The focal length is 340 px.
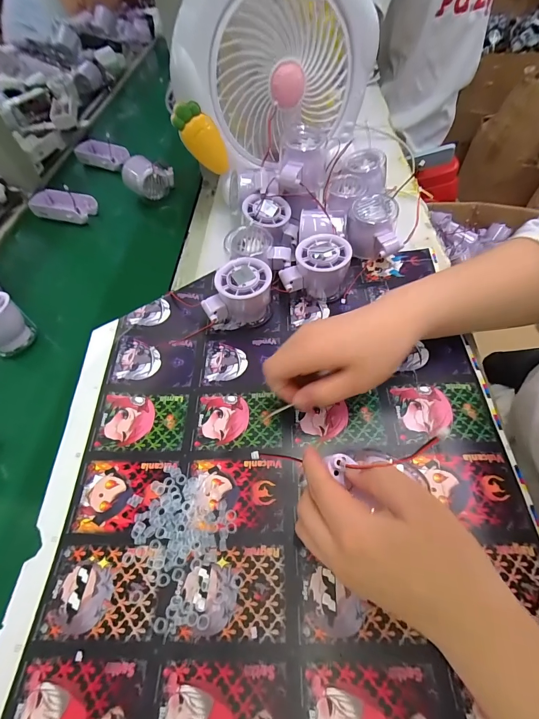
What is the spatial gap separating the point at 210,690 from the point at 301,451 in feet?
0.545

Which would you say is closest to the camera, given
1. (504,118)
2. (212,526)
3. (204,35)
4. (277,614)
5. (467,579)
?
(467,579)

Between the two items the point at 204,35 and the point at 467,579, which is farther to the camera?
the point at 204,35

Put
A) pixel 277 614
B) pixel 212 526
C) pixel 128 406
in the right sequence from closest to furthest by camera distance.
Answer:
pixel 277 614
pixel 212 526
pixel 128 406

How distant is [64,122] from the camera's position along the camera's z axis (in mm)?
719

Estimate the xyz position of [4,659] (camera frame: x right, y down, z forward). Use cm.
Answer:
(-17.9, 20.2, 22.9)

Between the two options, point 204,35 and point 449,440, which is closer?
point 449,440

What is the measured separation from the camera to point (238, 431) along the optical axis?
0.313 m

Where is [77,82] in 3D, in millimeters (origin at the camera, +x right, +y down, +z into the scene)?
(-447, -644, 789)

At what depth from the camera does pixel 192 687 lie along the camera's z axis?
0.707 feet

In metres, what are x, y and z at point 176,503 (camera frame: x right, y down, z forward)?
(-0.076, 0.119, 0.278)

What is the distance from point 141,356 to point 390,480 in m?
0.270

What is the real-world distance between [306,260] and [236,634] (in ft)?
1.079

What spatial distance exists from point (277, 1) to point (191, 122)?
16.1 cm

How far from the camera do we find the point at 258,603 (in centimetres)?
24.0

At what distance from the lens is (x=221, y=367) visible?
357mm

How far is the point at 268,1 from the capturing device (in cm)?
37.7

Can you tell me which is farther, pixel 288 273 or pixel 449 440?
pixel 288 273

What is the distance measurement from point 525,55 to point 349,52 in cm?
158.0

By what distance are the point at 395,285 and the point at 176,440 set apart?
299 mm

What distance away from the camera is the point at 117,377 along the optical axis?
343mm

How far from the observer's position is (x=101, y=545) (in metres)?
0.268

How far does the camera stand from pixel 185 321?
1.272ft
